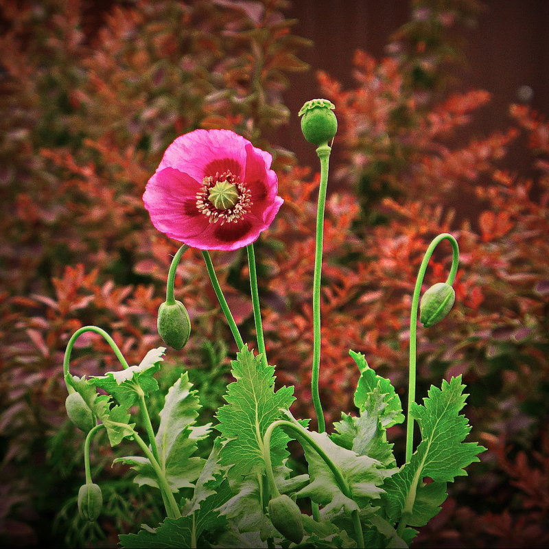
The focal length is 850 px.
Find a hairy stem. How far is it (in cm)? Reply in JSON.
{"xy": [317, 285], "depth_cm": 55.6}
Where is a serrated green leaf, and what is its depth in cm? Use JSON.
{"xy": [432, 456], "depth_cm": 54.9}
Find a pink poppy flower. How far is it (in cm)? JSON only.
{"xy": [213, 191], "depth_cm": 55.8}
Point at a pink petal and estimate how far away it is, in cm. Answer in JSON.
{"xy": [206, 154], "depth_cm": 55.9}
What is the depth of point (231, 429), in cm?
52.6
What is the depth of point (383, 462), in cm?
55.4
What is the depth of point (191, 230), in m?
0.549
